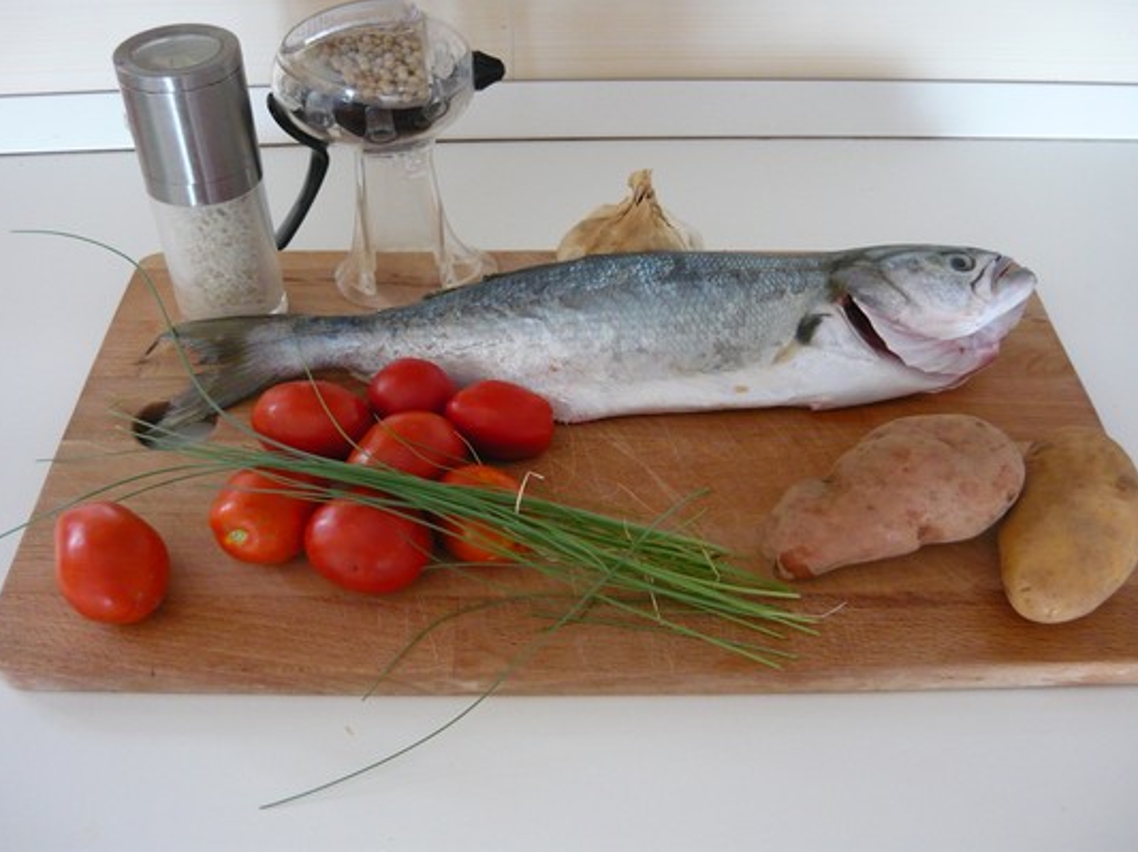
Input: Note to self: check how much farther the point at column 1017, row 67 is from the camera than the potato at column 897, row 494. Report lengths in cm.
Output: 34.1
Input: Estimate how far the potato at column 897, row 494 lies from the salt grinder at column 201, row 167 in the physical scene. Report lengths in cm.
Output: 36.3
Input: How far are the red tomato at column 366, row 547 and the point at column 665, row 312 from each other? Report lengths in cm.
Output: 19.7
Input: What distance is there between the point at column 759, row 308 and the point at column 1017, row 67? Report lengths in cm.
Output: 35.9
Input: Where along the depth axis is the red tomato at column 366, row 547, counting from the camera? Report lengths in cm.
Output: 77.5
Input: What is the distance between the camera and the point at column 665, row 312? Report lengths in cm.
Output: 87.7
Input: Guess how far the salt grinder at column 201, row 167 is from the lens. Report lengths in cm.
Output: 87.6
